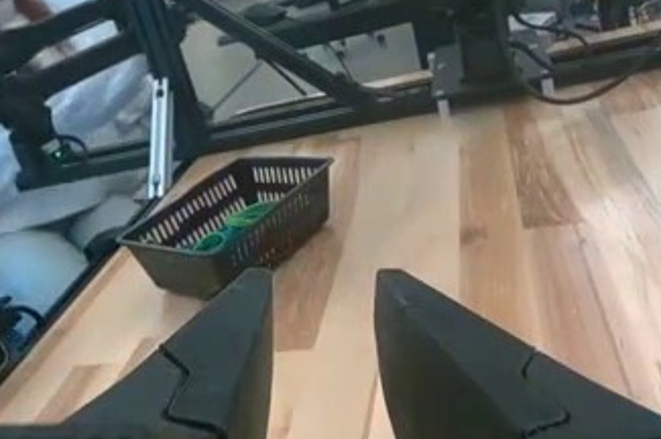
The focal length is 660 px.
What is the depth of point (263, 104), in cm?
86.3
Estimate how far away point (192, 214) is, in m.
0.56
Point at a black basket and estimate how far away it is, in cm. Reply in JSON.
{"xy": [281, 171], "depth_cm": 57.4}
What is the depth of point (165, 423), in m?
0.06
